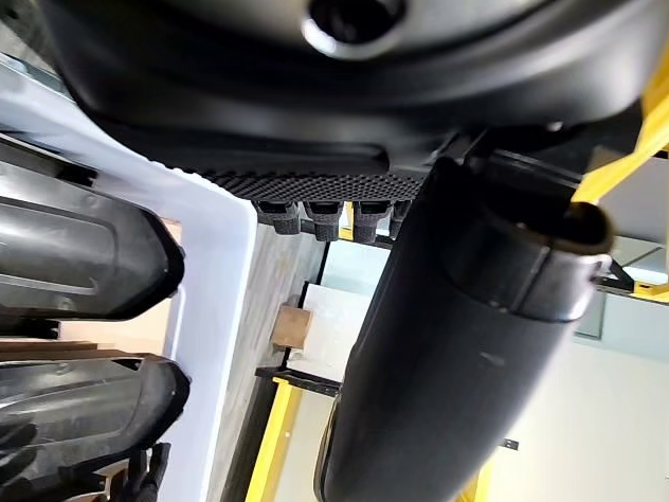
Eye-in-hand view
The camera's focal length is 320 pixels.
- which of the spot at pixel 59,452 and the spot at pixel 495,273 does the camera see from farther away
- the spot at pixel 59,452
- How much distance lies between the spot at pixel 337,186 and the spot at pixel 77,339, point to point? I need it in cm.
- 36.7 centimetres
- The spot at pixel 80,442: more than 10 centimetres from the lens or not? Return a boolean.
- true
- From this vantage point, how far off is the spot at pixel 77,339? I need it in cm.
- 32.9 centimetres
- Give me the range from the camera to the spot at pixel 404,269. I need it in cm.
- 6.3 centimetres
